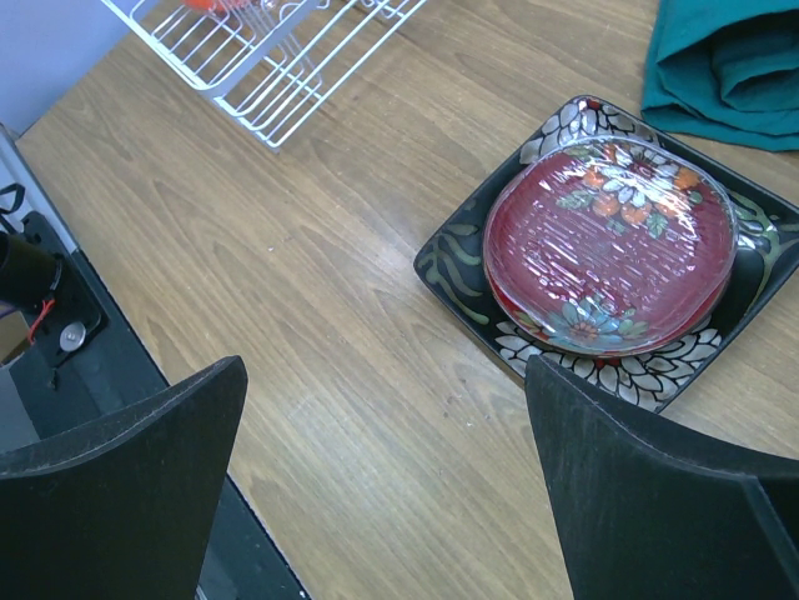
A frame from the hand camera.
> To slide the black square floral plate seen at (647, 380) away from the centre of the photo, which side of it should you push on, left or right?
left
> To look directly at the black square floral plate seen at (647, 380), should a person facing the camera head-on turn left or right?
left
> Where should a robot be, right or left of the red plate seen at (608, 253), to push it away from the side edge of the picture it's nearest?
right
